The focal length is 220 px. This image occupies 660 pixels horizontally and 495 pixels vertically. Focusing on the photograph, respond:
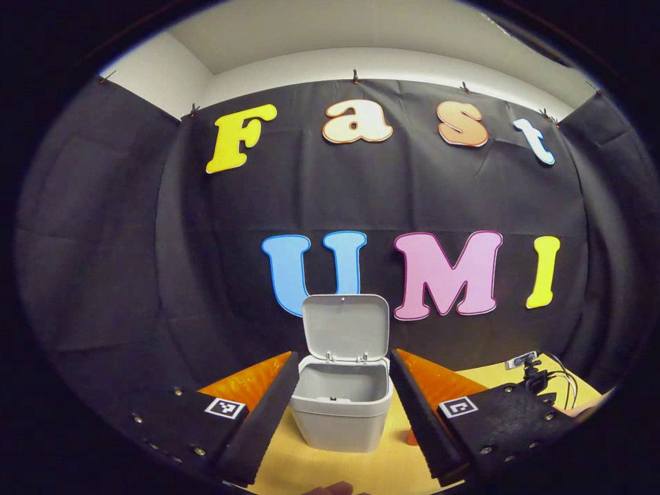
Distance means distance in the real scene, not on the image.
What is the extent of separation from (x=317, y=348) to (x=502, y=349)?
0.715 m

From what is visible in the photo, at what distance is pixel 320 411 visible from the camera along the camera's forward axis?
1.000 feet

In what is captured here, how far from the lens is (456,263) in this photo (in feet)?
1.920

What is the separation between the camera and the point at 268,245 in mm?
695

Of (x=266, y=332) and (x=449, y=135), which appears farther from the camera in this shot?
(x=266, y=332)

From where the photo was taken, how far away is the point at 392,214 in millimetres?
633

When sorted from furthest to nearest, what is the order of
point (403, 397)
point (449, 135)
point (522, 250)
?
point (449, 135) → point (522, 250) → point (403, 397)

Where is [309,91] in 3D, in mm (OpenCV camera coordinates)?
(-93, -712, 669)

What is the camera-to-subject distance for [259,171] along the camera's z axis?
698 mm

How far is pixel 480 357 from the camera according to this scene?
1.925 ft

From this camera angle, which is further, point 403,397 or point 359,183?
point 359,183

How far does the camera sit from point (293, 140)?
2.227 feet

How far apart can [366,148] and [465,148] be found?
34.5cm

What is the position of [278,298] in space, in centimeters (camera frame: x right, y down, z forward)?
(-17.2, 19.0, 70.3)

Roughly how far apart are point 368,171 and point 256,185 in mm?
381

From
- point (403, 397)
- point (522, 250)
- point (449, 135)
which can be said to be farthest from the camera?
point (449, 135)

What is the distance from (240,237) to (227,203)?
0.509 ft

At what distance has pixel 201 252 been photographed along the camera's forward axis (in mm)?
741

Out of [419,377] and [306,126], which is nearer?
[419,377]

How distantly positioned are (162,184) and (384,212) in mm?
873

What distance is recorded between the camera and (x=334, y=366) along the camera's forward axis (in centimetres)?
47.2

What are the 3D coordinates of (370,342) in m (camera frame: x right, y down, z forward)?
(0.093, 0.249, 0.460)

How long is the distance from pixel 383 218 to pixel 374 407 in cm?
55.6
